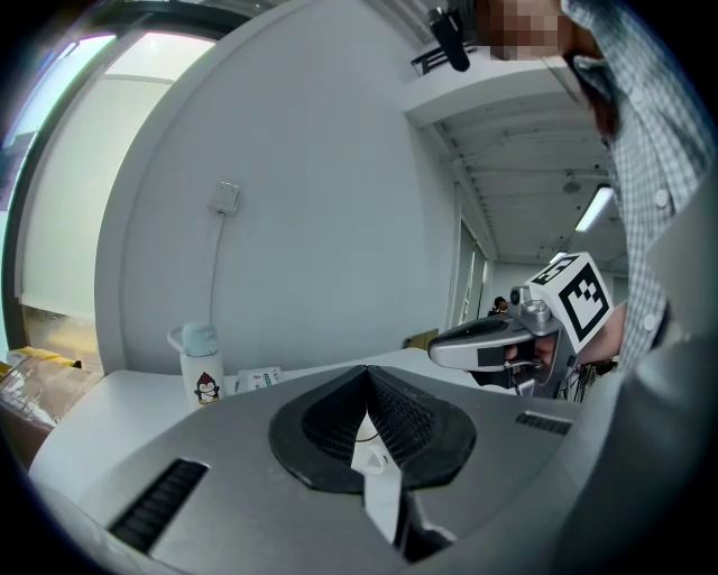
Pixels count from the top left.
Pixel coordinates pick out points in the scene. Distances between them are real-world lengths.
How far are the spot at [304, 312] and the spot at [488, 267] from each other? The vector from the spot at [304, 312] to the spot at [488, 267] has a length of 481.9 cm.
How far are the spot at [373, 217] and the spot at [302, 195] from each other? The vector from the spot at [373, 217] to the spot at [302, 195] has a length of 35.9 cm.
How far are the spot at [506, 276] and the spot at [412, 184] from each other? The vector from the spot at [506, 276] to the spot at [412, 184] has a length of 438.4 cm.
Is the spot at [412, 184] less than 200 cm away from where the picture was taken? yes
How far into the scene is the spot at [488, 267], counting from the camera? Seen from the camera, the spot at [488, 267] lies at a depth of 381.0 cm.
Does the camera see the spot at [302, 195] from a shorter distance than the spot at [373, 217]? yes
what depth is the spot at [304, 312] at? The distance from the camera to the spot at [304, 312] is 59.8 cm.
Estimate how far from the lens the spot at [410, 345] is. The distance from the camera to the spot at [410, 345] is 109.7 cm.
